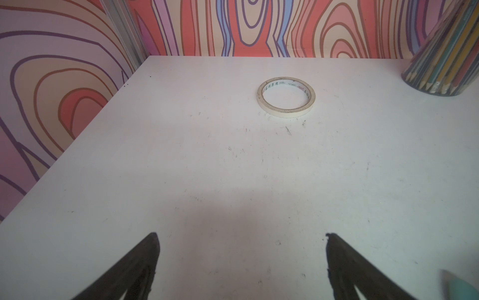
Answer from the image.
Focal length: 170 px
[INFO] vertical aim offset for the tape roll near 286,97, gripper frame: up 1.2 inches
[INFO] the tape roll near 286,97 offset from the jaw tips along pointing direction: 8.7 inches
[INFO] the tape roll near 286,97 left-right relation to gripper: right
